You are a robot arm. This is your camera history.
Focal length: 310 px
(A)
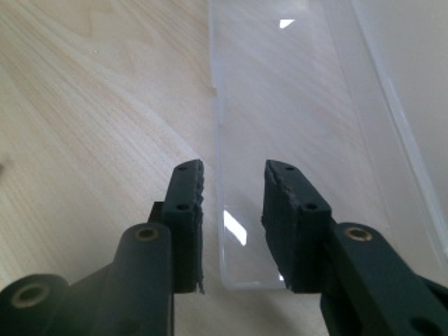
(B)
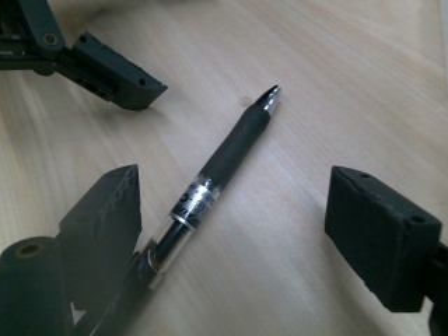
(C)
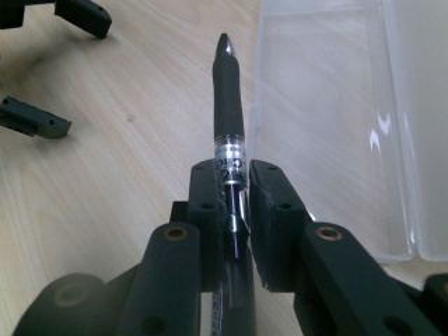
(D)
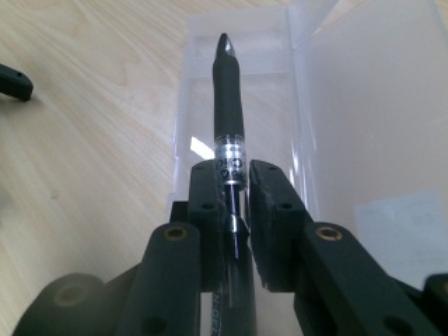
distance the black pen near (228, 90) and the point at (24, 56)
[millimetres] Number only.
233
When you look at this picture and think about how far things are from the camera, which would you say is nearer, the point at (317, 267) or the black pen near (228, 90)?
point at (317, 267)
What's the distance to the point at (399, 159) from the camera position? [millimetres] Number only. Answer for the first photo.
140
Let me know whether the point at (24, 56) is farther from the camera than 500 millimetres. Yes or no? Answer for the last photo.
no
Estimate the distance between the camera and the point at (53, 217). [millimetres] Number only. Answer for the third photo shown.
179
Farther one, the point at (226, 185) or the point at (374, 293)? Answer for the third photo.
point at (226, 185)
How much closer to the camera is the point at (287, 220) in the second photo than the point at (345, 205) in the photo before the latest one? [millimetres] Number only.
42
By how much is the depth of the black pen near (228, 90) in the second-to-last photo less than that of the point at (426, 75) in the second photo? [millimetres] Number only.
28
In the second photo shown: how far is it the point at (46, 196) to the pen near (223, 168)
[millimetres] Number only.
79
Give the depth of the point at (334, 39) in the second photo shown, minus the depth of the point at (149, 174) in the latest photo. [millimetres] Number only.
-35
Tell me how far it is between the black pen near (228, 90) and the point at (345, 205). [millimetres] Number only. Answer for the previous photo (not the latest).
88
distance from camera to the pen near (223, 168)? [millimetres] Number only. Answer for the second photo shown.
117
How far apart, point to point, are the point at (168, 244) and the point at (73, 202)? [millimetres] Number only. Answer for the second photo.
50
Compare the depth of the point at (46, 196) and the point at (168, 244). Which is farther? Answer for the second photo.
point at (46, 196)
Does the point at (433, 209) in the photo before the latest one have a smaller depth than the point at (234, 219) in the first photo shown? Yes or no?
no
